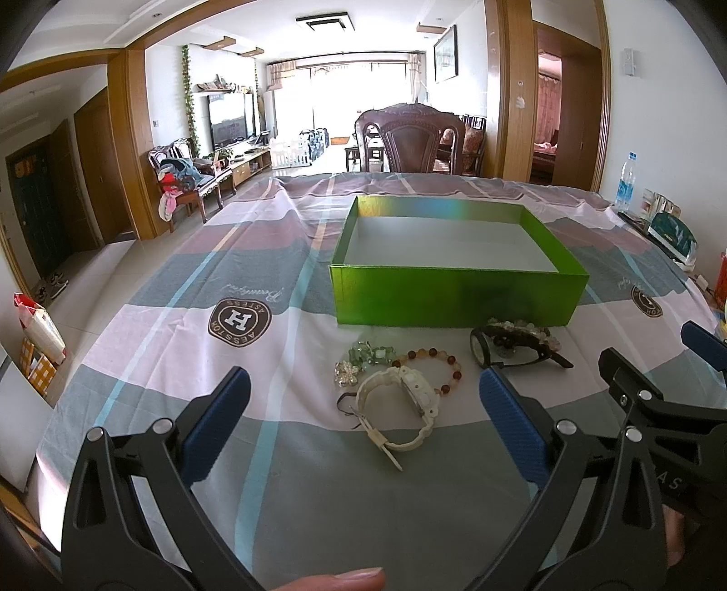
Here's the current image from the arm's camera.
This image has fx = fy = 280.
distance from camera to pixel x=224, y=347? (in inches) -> 10.3 inches
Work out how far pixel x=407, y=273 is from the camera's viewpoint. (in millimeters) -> 245 millimeters
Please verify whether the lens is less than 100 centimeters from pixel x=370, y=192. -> Yes
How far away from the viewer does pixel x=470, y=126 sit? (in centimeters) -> 248.9 centimeters
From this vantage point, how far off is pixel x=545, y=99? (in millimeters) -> 3813 millimeters
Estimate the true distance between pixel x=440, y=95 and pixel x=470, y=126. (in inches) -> 73.2 inches
